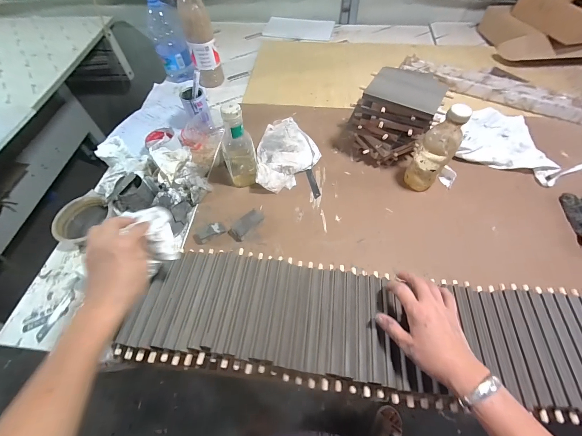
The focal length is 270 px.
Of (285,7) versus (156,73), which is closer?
(285,7)

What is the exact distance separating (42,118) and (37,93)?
503 millimetres

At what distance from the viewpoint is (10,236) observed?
125.0 centimetres

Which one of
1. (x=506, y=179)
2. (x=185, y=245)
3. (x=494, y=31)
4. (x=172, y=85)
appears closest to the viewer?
(x=185, y=245)

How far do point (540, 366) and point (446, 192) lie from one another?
0.399 meters

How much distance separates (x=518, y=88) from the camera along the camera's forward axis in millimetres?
835

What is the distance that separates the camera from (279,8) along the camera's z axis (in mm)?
1185

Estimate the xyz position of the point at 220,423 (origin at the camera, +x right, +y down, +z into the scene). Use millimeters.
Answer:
(-290, 845, 1103)

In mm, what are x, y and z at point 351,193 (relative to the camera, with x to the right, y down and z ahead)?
(150, -60, 665)

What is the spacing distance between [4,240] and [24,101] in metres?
0.677

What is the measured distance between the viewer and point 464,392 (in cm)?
30.2

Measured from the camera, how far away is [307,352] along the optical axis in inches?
15.07

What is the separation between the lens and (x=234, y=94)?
944mm

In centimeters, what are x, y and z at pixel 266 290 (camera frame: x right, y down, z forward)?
(-3.9, 11.7, 43.6)

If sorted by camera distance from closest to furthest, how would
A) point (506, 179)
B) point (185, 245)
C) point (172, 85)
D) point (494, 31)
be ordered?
point (185, 245), point (506, 179), point (172, 85), point (494, 31)

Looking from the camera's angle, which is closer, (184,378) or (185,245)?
(185,245)

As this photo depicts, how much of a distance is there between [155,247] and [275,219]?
290 mm

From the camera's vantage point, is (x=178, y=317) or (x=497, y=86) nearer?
(x=178, y=317)

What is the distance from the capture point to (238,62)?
1.085 meters

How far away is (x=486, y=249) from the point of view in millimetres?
582

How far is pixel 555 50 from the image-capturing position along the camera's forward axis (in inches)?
36.16

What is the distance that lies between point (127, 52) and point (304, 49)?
1015 mm

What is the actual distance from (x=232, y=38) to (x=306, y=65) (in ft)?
1.281
